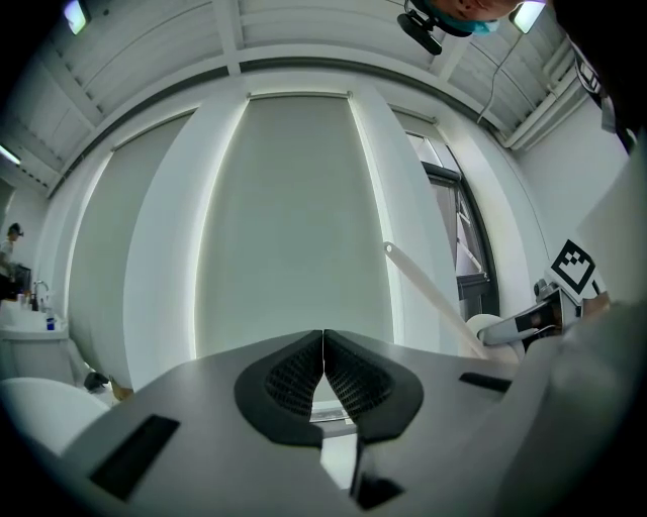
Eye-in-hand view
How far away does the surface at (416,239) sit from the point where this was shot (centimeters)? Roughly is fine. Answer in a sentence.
The surface at (416,239) sits about 48 centimeters away.

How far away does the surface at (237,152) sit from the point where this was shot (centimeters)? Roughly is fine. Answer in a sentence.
The surface at (237,152) sits about 68 centimeters away.

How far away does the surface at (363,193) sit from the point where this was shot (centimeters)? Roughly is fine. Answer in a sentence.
The surface at (363,193) sits about 67 centimeters away.

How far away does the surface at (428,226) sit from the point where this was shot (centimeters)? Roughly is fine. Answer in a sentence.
The surface at (428,226) sits about 44 centimeters away.

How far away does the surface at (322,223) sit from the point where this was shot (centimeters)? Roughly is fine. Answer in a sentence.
The surface at (322,223) sits about 62 centimeters away.

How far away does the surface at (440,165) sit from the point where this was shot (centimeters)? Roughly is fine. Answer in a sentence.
The surface at (440,165) sits about 106 centimeters away.

